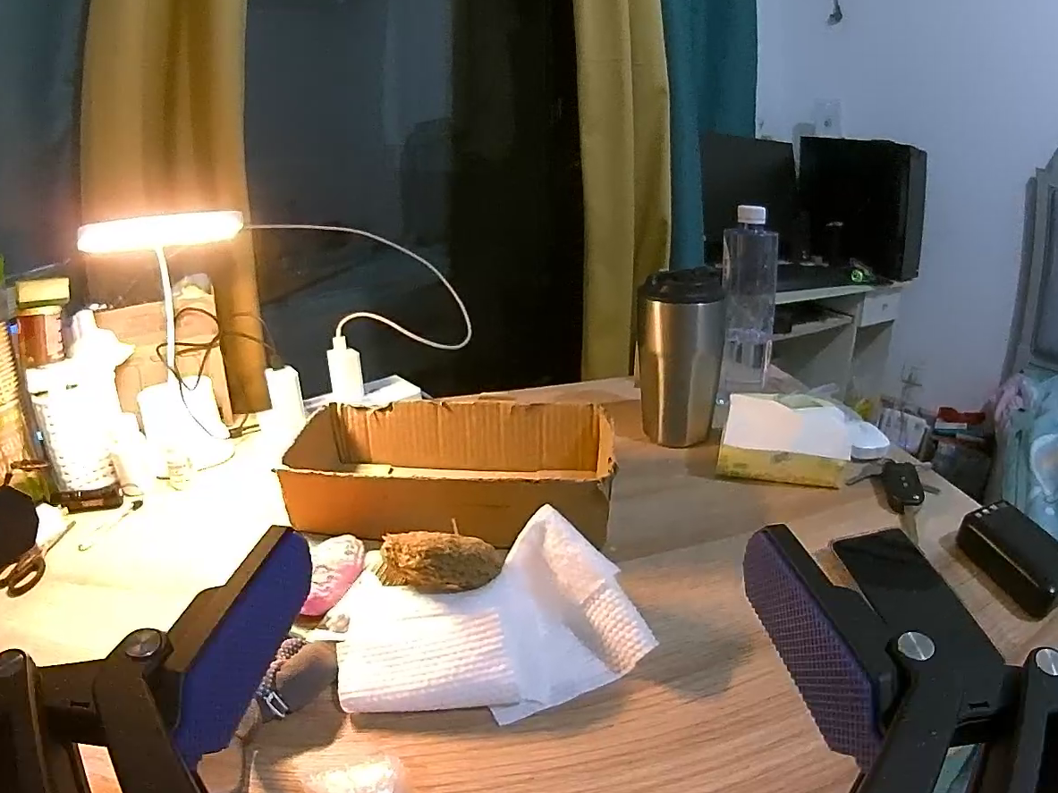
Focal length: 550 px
How long would the steel tumbler at x=679, y=304 be if I held it up to a ruler?
a: 35.2cm
b: 8.6cm
c: 4.3cm
d: 17.4cm
Answer:
d
Please give distance of the desk lamp at x=167, y=400 from the steel tumbler at x=679, y=304.
a: 128.4cm
b: 54.0cm
c: 83.3cm
Answer:
b
Is the breadth of the steel tumbler at x=679, y=304 smaller than 20cm?
a: No
b: Yes
Answer:
b
What distance is the desk lamp at x=167, y=400 from the camera at?
a: 11.2cm
b: 18.6cm
c: 51.5cm
d: 31.0cm
Answer:
c
